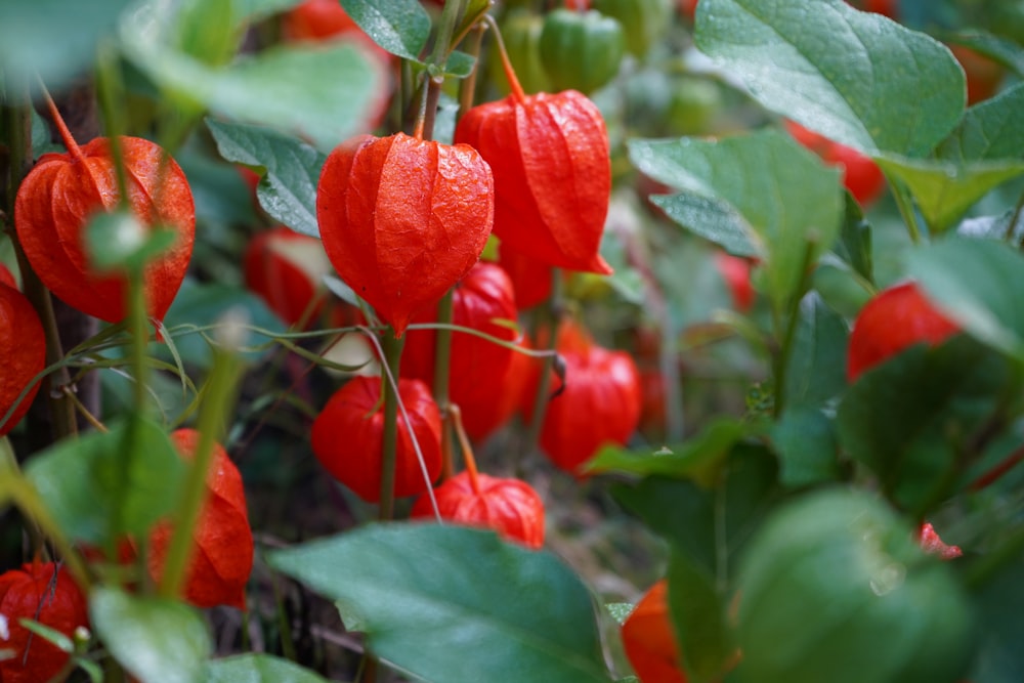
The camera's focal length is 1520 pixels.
Prompt: i need the depth for the surface at (x=807, y=84)
Roughly is fine.
Response: ~42 cm

Prompt: i need the depth for the surface at (x=906, y=303)
Roughly is fine.
Response: ~38 cm

Prompt: i need the depth for the bright red pod at pixel (x=404, y=219)
Roughly is fine.
Response: ~42 cm

